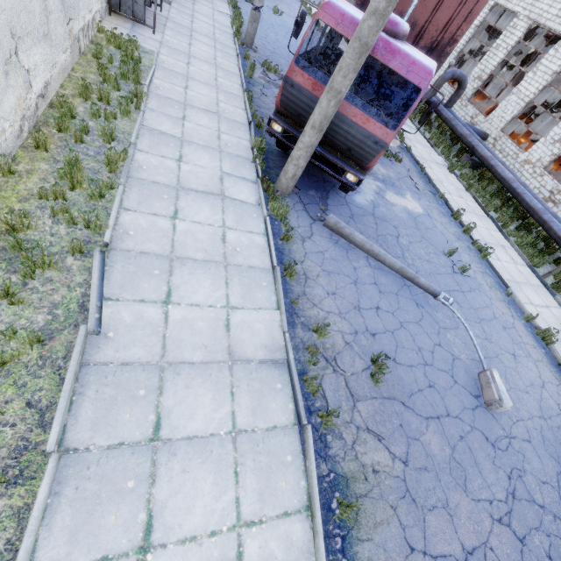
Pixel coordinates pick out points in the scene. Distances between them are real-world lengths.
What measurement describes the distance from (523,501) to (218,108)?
12.3m

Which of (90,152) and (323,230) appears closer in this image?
(90,152)

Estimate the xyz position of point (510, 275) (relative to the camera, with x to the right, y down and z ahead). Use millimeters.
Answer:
(8716, -183, 10625)

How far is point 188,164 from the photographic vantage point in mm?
6871

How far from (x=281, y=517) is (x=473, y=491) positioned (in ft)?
11.8

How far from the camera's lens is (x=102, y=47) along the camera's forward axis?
848cm

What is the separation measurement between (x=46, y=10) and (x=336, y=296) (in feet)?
27.3

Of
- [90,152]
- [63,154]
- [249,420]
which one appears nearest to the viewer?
[249,420]

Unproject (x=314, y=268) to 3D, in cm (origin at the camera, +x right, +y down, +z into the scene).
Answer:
(78, -27, 650)

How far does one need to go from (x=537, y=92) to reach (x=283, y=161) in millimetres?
20573

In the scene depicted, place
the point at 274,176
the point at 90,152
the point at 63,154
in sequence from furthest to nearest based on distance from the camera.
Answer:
the point at 274,176
the point at 90,152
the point at 63,154

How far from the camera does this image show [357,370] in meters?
5.32

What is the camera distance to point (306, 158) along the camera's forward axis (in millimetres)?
6824

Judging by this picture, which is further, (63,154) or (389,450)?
(63,154)

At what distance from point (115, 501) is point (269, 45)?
20237 millimetres

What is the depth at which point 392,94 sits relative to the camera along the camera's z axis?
23.4 ft

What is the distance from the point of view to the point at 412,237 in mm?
9266

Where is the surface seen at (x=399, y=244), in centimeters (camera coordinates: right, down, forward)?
(367, -110, 866)

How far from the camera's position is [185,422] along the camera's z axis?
374 centimetres

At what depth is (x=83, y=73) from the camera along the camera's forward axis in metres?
7.35

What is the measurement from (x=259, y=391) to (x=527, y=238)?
1494cm

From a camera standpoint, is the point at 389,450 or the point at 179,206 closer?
the point at 389,450

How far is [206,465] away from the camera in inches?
140
